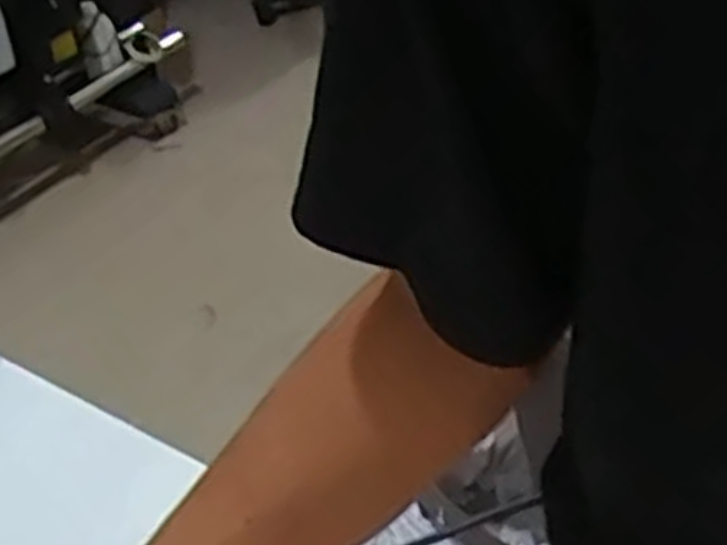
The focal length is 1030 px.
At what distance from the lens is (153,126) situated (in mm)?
2774

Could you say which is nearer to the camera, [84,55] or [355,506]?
[355,506]

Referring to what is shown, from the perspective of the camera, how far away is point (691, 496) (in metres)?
0.407

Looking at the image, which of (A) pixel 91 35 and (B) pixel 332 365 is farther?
(A) pixel 91 35

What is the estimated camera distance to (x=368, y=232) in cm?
41.0

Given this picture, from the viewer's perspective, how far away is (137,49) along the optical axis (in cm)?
270.4

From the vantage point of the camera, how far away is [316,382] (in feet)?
1.433

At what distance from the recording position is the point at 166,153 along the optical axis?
2.699 m

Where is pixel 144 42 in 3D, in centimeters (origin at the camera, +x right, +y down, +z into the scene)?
(-58.9, -61.9, 274.1)

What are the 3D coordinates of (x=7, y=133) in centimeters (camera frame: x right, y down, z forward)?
(-85.6, -33.5, 245.0)

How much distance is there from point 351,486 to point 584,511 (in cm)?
9.8

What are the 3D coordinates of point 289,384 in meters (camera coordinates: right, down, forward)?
(-0.032, 0.048, 0.443)

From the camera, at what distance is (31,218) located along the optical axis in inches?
98.67

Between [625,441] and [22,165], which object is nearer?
[625,441]

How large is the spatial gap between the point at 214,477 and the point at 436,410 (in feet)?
0.330

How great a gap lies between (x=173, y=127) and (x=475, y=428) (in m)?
2.485

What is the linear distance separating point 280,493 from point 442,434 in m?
0.073

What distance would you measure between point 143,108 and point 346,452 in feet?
7.931

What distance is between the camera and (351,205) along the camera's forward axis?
1.333 feet

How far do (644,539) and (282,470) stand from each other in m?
0.149

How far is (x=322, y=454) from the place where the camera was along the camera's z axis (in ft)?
1.427
